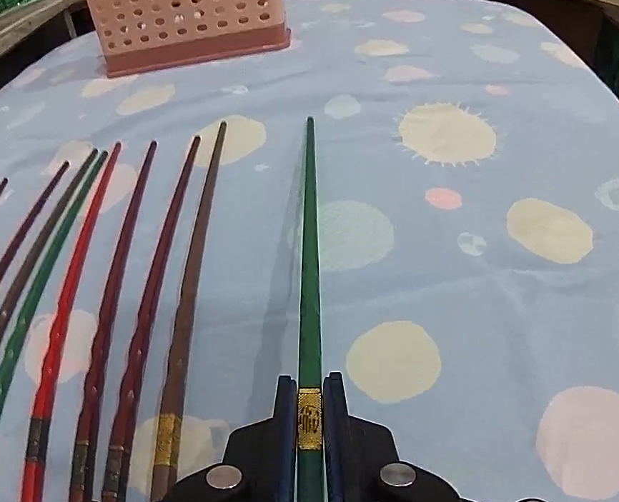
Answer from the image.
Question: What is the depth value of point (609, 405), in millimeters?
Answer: It's roughly 133 mm from the lens.

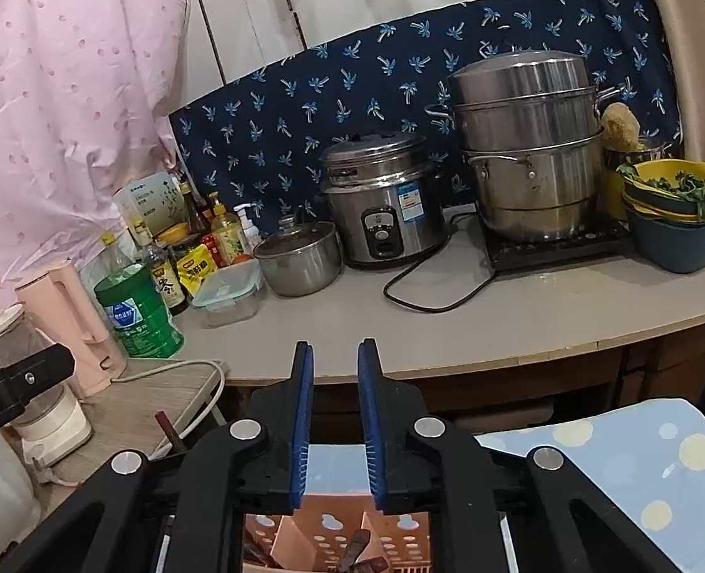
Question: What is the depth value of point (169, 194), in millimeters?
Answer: It's roughly 1043 mm from the lens.

